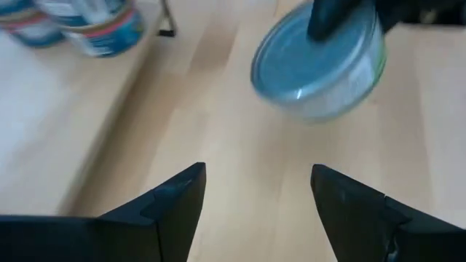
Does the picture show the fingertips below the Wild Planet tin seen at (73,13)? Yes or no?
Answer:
Yes.
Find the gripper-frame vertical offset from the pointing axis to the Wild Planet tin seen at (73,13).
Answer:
Shift 8.5 centimeters up.
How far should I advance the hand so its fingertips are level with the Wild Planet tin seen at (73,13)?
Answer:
13.3 centimeters.
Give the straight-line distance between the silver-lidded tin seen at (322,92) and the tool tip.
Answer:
6.6 centimeters in a straight line.
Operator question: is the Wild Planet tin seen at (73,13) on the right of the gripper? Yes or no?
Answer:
no
